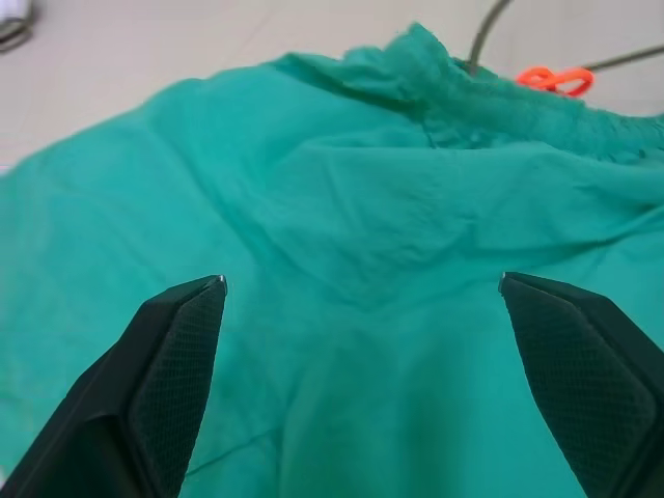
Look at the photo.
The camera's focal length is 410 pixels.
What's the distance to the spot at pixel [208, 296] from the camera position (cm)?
9.0
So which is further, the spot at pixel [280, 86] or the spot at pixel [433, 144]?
spot at pixel [280, 86]
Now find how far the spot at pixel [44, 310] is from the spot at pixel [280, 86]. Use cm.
16.4
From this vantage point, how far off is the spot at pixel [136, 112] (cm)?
23.6
